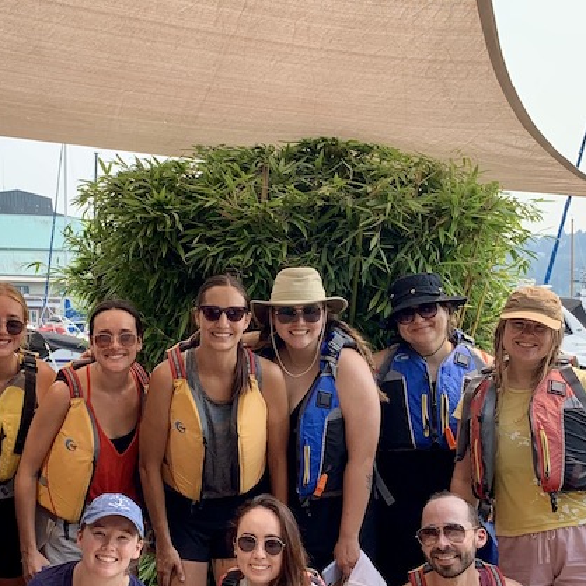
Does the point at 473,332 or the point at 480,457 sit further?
the point at 473,332

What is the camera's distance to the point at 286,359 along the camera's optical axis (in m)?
3.91

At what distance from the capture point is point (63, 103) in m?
5.18

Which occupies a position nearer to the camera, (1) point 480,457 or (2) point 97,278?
(1) point 480,457

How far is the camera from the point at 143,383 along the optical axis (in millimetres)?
3900

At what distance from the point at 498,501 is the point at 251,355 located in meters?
0.95

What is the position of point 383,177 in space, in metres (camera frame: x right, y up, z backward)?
(0.35, 0.45, -4.55)

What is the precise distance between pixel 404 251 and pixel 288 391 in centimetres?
91

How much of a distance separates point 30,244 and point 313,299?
7510 cm

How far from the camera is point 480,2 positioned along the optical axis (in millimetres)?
4266

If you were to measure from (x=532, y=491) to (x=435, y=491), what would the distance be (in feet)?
1.51

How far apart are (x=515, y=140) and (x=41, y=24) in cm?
215

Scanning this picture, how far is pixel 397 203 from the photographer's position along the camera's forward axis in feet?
14.6

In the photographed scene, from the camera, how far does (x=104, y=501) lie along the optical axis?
3290mm

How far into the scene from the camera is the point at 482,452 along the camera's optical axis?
370cm

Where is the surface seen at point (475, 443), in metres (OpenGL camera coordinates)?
(0.59, -0.49, -3.72)

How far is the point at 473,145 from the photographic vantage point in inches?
211

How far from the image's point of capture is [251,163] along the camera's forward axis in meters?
4.58

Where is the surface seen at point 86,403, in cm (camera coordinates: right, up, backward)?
(-68, -36, -371)

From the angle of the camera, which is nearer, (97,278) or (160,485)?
(160,485)

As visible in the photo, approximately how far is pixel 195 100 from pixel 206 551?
2254 mm
